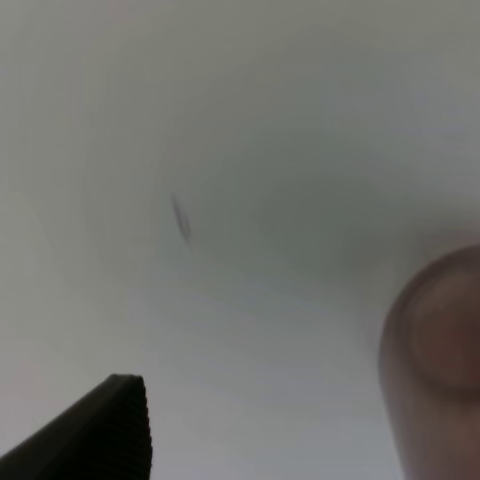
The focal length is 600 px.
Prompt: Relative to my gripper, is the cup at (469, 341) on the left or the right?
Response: Right.

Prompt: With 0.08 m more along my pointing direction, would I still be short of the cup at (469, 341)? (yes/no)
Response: No.

